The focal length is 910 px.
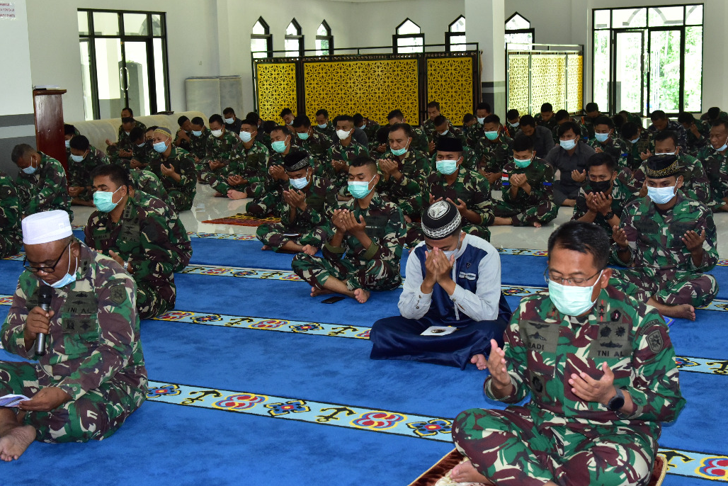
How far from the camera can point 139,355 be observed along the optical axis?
368 centimetres

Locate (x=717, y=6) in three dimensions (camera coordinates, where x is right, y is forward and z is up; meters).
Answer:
(6.32, 16.32, 4.24)

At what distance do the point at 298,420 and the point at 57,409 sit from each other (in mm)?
923

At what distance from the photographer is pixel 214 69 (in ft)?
53.1

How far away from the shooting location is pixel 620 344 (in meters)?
2.71

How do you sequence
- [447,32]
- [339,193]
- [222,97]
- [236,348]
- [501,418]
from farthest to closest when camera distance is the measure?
[447,32] > [222,97] > [339,193] > [236,348] > [501,418]

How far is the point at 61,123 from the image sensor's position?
9.42 meters

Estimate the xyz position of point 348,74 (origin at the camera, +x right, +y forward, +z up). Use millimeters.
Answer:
(-234, 13980, 2590)

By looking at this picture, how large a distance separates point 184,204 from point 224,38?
24.1 ft

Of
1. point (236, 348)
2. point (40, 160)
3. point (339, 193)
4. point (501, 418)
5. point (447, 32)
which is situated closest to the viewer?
point (501, 418)

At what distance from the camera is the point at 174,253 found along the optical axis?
5.33 m

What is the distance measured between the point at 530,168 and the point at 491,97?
5024 mm

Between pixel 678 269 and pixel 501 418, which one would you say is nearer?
pixel 501 418

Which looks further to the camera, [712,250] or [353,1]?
[353,1]

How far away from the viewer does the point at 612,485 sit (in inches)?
103

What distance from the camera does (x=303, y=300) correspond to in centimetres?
567

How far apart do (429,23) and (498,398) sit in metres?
16.9

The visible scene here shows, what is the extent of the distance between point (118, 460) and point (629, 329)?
1863mm

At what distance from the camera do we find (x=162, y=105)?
15363 millimetres

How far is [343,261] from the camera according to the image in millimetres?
5722

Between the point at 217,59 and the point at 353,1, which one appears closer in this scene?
the point at 217,59

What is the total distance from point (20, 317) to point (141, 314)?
1691 mm

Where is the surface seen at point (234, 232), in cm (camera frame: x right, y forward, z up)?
(-115, 808, 9)
